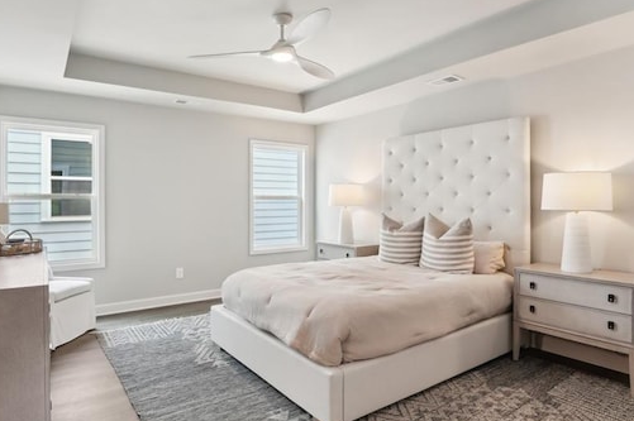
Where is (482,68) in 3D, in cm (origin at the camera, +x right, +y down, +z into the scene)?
(139, -119, 343)

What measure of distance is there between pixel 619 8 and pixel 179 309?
4.59m

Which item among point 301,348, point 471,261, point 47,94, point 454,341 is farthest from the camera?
point 47,94

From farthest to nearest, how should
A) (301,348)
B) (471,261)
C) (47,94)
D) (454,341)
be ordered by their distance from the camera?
(47,94), (471,261), (454,341), (301,348)

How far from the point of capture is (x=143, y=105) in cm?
454

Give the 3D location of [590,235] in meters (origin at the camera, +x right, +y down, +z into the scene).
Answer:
(2.07, 0.19, 3.15)

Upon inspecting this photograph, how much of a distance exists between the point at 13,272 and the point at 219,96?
287cm

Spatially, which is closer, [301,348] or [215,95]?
[301,348]

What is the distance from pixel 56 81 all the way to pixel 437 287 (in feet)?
12.4

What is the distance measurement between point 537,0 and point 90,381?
3.95 meters

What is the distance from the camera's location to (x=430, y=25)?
10.2 feet

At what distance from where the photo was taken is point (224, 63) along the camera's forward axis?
12.9ft

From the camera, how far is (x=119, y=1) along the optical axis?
264cm

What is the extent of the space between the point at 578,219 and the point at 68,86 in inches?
179

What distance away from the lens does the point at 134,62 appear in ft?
12.6

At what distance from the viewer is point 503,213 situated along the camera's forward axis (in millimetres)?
3610

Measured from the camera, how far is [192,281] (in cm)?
495

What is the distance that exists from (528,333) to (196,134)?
4036 millimetres

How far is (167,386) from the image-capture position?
2.69 m

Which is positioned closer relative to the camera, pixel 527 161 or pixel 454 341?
pixel 454 341

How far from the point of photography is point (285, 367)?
2.45m

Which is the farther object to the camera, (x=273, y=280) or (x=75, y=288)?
(x=75, y=288)

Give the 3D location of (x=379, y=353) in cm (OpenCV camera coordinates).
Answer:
(35, 80, 232)
